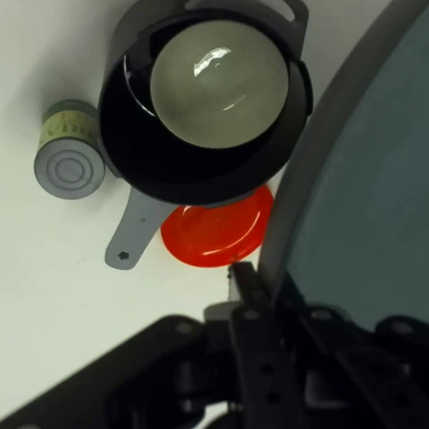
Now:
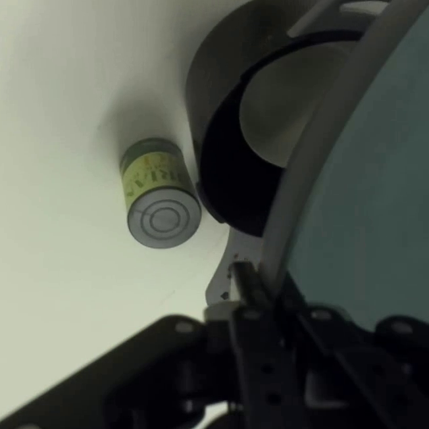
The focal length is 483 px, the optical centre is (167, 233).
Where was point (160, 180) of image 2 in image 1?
[69, 132]
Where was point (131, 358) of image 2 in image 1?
on the gripper
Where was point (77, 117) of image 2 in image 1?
[4, 68]
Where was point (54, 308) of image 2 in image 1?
out of view
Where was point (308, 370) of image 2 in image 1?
on the gripper
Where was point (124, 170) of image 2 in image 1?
[43, 123]
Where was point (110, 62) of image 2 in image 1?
[40, 19]
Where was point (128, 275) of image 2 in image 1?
[42, 235]
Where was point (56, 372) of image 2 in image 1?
out of view
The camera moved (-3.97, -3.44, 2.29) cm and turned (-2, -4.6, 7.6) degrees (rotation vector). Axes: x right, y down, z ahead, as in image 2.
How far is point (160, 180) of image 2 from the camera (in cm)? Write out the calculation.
Match in image 1: (69, 132)
Lens distortion: small
With the camera's turn undone = (69, 132) rotated by (2, 4.6, -7.6) degrees = (95, 127)
Shift in x = 95 − 160 = -65 px
Pixels from centre = 95 − 167 = -72 px
Depth = (focal length × move right − pixels from centre × move ahead) / shift = (483 × (-3.97) − (-72) × 2.29) / (-65) = (-1917.51 − (-164.88)) / (-65) = -1752.63 / (-65) = 27.0 cm
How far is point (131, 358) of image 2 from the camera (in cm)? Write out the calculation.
Match in image 1: it moves with the camera, so can't triangulate
Depth by eye ≈ 10.8 cm
